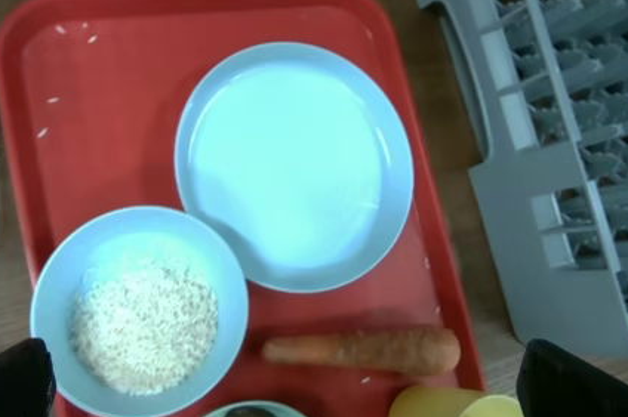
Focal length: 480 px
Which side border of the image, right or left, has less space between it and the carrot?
Right

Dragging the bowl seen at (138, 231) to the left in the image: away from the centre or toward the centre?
Away from the centre

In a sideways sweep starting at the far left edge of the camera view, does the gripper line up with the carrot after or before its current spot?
After

